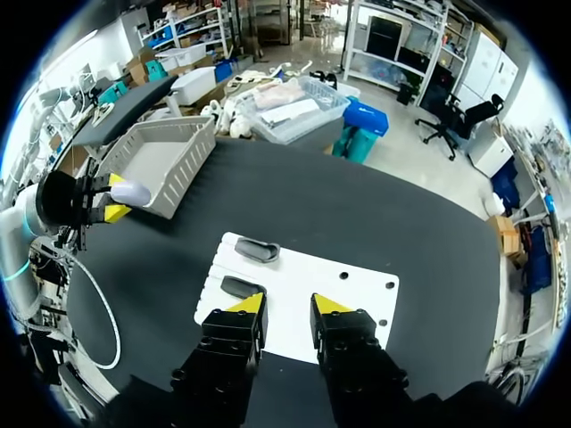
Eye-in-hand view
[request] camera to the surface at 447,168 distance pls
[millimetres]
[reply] 1412
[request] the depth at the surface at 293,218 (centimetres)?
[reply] 32.1
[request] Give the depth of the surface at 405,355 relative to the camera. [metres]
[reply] 0.213
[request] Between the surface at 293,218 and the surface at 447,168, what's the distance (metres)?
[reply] 2.081
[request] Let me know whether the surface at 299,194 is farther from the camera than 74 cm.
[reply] no
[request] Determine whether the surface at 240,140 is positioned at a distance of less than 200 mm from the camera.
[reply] no
